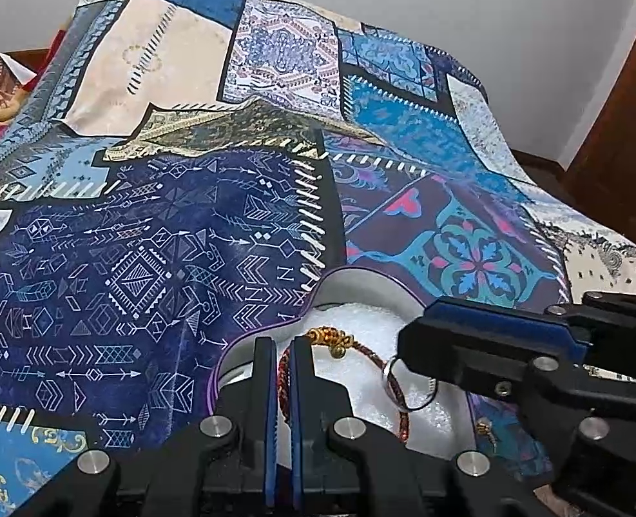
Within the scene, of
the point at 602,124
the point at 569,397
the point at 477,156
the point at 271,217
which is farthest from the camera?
the point at 602,124

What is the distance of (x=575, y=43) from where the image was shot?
1.423 m

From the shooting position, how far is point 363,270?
17.3 cm

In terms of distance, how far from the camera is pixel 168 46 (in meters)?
0.436

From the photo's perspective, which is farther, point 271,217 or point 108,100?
point 108,100

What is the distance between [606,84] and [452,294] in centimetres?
222.3

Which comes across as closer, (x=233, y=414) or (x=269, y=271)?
(x=233, y=414)

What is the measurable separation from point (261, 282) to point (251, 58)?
0.444 metres

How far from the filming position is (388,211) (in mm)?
247

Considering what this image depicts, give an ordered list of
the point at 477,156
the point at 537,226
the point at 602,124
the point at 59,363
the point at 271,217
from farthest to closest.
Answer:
the point at 602,124 > the point at 477,156 > the point at 537,226 > the point at 271,217 > the point at 59,363

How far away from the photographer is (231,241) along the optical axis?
197 mm

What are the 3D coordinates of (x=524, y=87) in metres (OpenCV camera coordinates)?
(1.017, -0.808, 1.599)

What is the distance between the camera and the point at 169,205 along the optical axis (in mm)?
204

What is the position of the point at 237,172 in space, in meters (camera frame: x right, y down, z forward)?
(-0.047, -0.050, 0.225)

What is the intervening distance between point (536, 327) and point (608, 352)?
0.118ft

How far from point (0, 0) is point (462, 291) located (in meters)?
1.593

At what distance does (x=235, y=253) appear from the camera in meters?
0.193

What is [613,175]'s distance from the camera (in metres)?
1.602

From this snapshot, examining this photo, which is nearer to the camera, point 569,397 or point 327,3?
point 569,397

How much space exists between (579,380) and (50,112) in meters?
0.452

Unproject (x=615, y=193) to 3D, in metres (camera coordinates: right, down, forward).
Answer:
(1.543, -0.320, 1.592)

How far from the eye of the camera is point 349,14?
48.64 inches

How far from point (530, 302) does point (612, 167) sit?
6.609 ft
